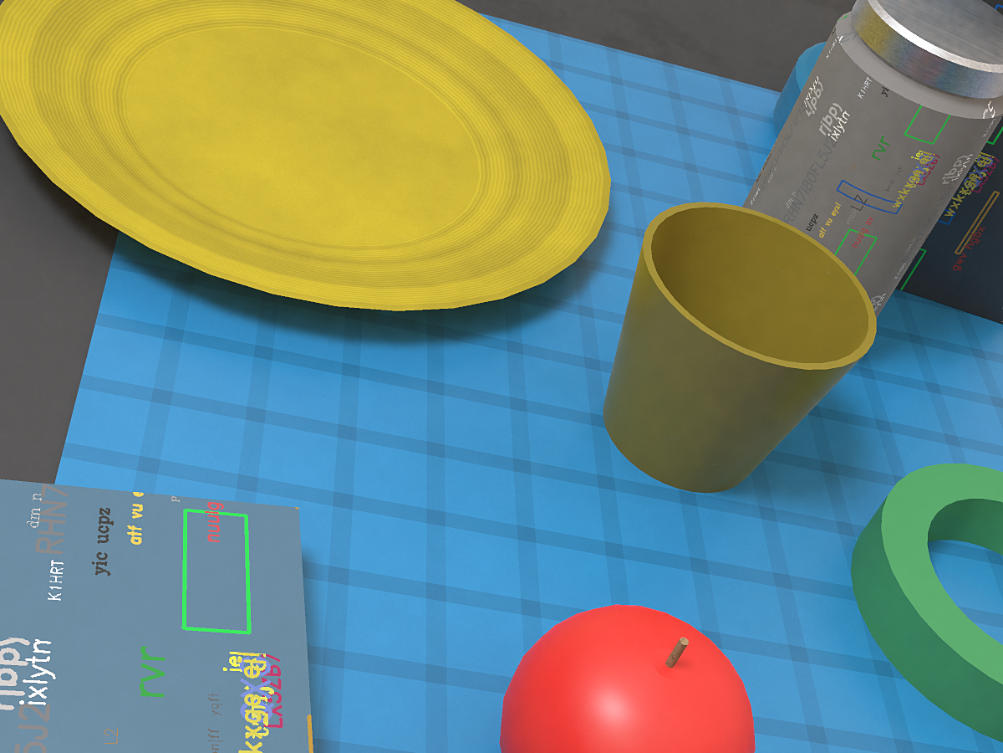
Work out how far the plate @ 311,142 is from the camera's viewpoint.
0.626 meters
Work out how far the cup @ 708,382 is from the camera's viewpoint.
0.501 meters
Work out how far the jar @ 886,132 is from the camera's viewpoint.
0.545 meters
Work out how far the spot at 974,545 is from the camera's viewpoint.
0.573 meters
